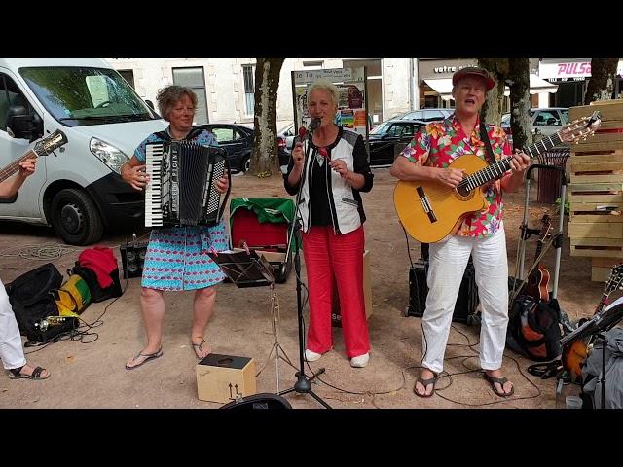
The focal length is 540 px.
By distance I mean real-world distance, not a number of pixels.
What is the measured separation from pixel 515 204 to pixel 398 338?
5.77 m

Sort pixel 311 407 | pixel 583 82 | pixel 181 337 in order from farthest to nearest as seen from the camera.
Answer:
pixel 583 82
pixel 181 337
pixel 311 407

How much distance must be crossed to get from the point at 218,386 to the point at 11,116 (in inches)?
205

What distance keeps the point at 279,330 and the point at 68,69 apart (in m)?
5.24

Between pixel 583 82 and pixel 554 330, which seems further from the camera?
pixel 583 82

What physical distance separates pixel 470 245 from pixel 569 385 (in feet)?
3.58

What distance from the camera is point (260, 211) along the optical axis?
18.1 feet

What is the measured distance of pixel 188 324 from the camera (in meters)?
4.63

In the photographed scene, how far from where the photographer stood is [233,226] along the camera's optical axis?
5.64 m

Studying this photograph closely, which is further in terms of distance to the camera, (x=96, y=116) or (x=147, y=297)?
(x=96, y=116)

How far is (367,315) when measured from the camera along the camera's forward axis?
4.51 m

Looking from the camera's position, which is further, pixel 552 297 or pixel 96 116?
pixel 96 116

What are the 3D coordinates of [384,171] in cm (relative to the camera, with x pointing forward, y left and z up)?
(1388, -189, 159)

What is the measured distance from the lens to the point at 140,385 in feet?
11.8

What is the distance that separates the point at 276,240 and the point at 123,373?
224cm

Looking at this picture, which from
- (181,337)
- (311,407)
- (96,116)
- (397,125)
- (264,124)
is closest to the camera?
(311,407)

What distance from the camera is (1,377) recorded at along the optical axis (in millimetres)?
3799

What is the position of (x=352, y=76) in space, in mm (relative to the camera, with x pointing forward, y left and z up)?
(10562, -809, 3073)

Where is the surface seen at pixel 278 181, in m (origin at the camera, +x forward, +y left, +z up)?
(12.09, 0.73, 1.17)

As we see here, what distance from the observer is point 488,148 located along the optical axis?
3.12m

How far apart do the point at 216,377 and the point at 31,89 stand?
540cm

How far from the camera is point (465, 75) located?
10.0 ft

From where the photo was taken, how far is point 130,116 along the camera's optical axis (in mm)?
7500
